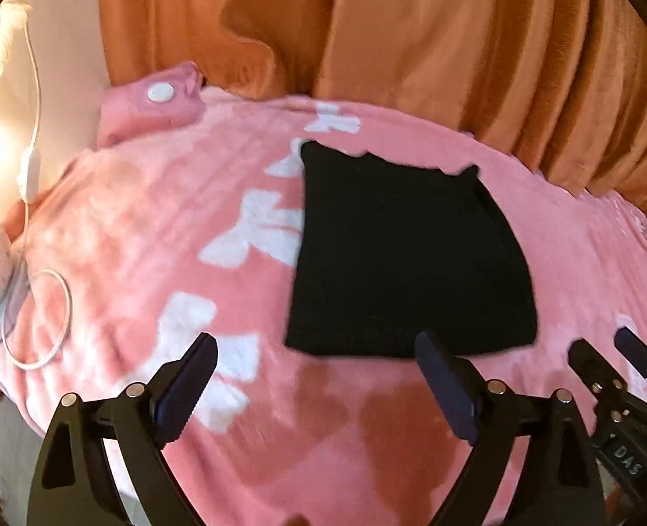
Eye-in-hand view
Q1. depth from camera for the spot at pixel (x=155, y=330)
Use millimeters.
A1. 172 millimeters

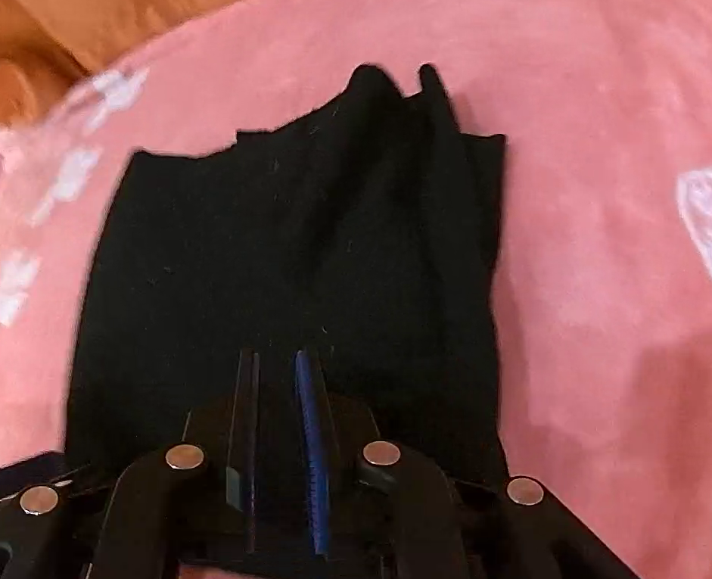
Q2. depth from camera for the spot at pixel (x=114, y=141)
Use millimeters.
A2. 461 millimeters

